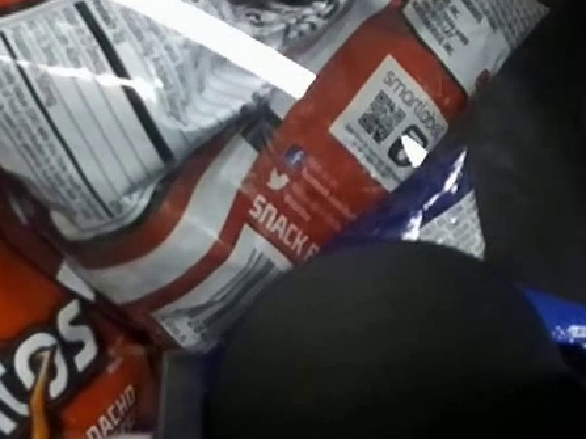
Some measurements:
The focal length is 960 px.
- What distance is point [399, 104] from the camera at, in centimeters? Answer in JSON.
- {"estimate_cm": 22.6}
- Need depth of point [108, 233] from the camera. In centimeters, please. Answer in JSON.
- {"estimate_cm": 19.9}
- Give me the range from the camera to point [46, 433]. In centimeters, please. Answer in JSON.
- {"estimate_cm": 20.2}
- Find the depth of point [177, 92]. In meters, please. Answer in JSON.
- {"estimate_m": 0.199}
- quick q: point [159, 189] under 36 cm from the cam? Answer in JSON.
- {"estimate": true}
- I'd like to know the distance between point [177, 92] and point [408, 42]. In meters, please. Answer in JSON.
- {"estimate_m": 0.061}
